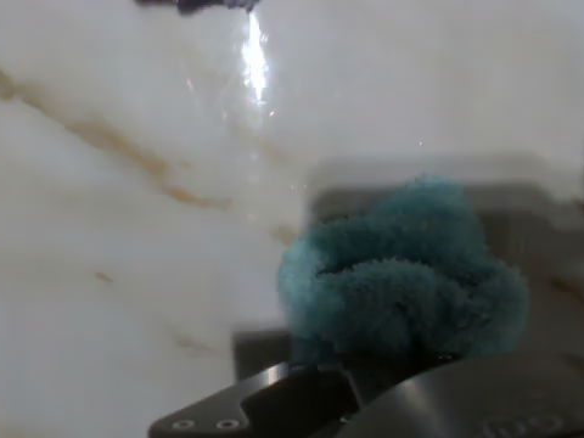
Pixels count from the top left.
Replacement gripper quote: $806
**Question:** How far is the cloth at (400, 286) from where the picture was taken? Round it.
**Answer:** Looks like 6 inches.

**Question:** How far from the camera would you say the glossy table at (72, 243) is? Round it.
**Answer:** It's 9 inches away.

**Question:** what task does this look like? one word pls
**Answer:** Wiping

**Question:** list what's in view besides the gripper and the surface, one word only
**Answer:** Cloth

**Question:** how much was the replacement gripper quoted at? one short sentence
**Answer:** The replacement gripper was quoted at $806.

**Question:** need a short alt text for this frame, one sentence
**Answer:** A robot gripper at a crumpled teal cloth on a shiny white marble-patterned surface.

